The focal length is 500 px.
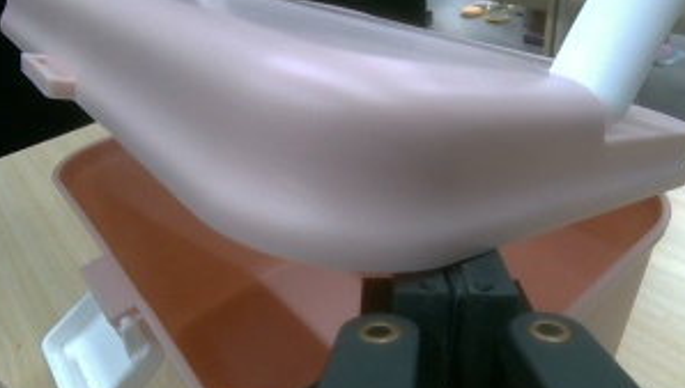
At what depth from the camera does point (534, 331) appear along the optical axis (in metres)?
0.068

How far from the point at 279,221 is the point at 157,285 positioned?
8.94 inches

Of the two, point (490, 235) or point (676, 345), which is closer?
point (490, 235)

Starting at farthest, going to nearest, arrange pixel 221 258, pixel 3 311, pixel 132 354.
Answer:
pixel 3 311
pixel 221 258
pixel 132 354

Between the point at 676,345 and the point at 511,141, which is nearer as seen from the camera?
the point at 511,141

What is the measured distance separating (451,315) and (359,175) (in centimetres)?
2.7

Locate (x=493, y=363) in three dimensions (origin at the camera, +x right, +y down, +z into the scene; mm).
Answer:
(24, 27, 76)

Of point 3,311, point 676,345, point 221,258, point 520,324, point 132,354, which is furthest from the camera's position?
point 3,311

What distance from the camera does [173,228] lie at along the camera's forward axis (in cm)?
28.2

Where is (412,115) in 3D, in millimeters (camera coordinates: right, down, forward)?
(11, -12, 74)

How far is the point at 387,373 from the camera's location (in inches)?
2.44

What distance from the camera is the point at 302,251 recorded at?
0.263ft

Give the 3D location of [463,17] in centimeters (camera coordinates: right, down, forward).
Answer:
(61.5, -89.4, 251.6)

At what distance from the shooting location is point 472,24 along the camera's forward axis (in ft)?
7.969

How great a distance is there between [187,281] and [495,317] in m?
0.252

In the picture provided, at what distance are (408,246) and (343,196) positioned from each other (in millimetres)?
13

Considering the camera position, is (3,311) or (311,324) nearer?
(311,324)

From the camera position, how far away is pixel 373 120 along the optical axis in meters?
0.074

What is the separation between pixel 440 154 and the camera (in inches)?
3.02

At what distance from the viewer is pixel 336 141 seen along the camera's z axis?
75 millimetres

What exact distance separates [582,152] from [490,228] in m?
0.029

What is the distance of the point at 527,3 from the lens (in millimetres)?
1636
